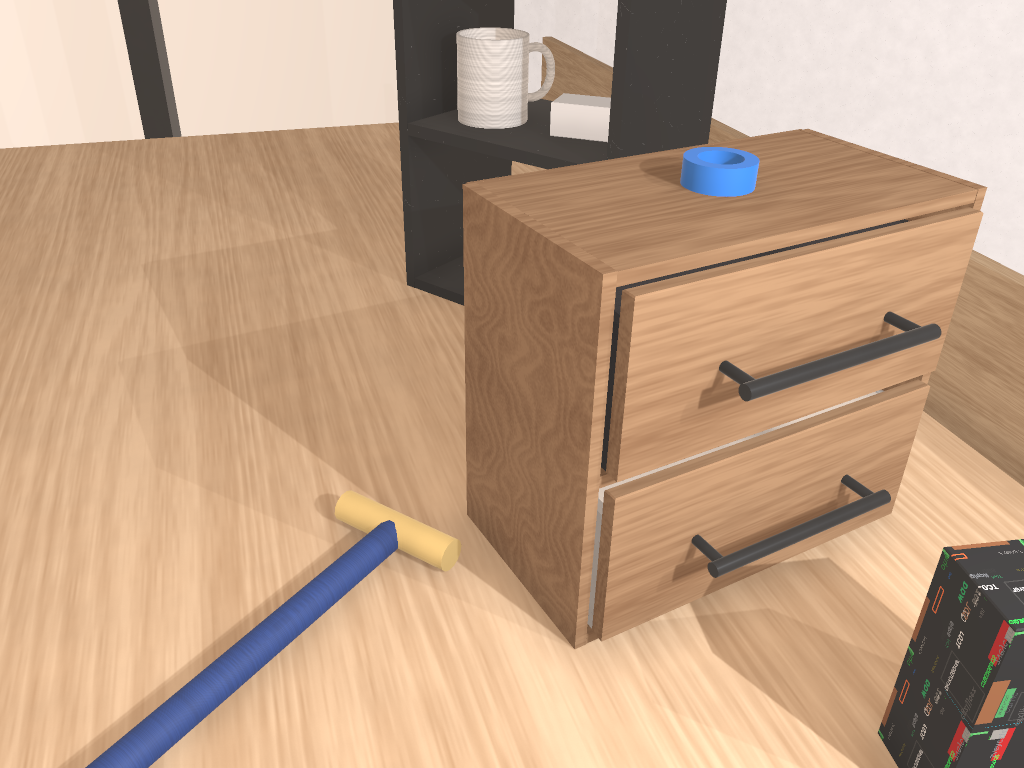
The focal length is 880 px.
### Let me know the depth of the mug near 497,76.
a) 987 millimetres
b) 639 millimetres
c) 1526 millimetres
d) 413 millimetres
a

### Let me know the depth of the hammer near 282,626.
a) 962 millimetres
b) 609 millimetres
b

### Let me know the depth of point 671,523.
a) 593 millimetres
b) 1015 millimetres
a

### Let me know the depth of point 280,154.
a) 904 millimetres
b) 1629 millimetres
b

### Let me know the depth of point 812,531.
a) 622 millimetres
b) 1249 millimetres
a

